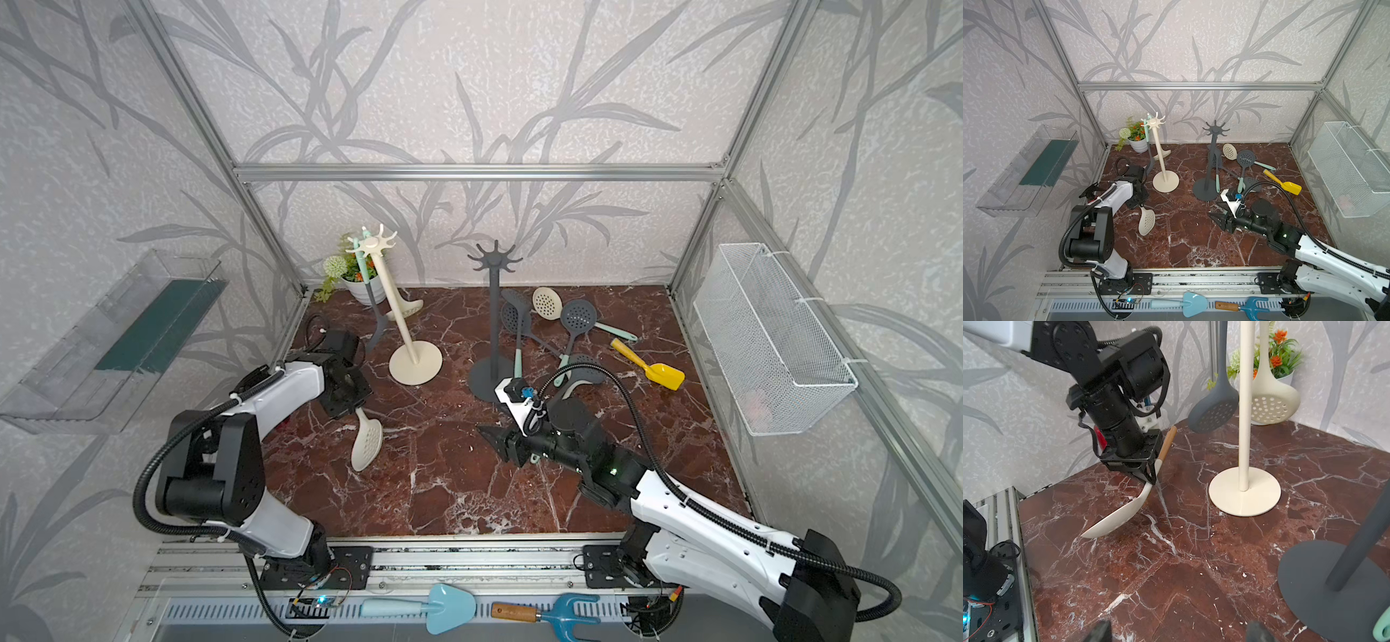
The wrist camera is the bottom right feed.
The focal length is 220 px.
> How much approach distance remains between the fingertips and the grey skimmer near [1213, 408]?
about 34.8 cm
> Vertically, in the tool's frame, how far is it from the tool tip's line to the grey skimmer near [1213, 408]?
up by 5.0 cm
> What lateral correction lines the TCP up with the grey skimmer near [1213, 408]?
right by 6.1 cm
